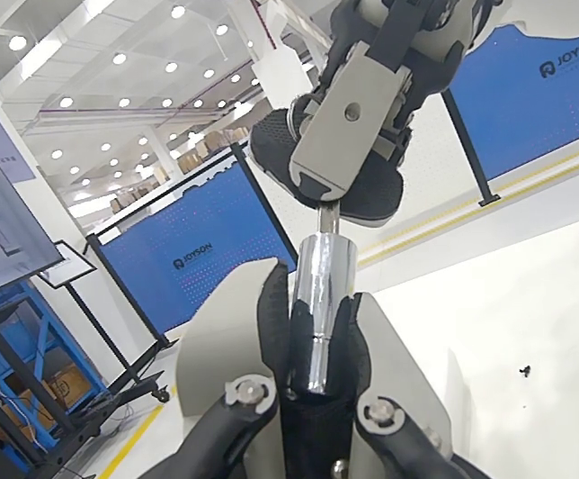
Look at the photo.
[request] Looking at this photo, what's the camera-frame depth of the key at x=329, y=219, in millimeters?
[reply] 145 mm
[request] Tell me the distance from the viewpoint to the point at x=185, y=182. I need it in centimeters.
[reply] 359.5 cm
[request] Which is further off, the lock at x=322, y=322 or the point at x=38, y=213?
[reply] The point at x=38, y=213
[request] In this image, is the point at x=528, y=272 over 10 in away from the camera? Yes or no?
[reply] Yes
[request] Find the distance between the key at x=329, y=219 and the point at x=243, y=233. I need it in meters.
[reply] 3.343 m
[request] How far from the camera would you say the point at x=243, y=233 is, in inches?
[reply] 136.5 in
